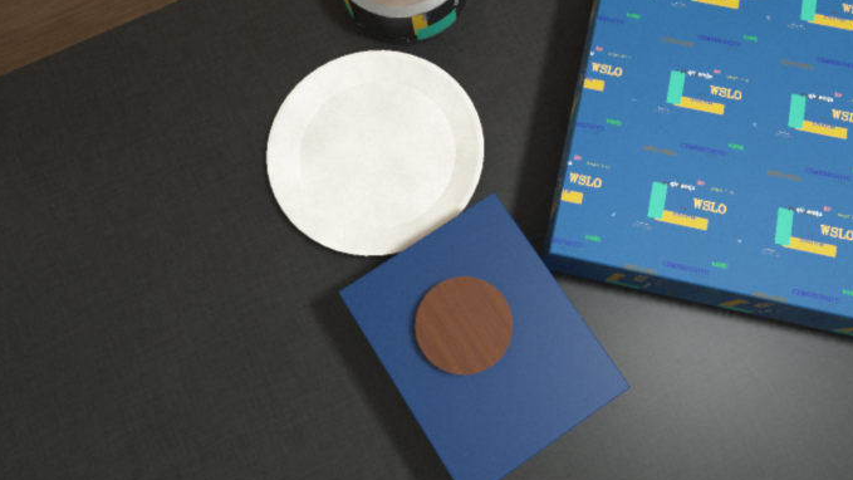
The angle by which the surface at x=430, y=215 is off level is 22°.
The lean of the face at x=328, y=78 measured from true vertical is 65°.
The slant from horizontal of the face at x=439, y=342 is 0°.
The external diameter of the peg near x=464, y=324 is 4.8 centimetres.
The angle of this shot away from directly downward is 14°.
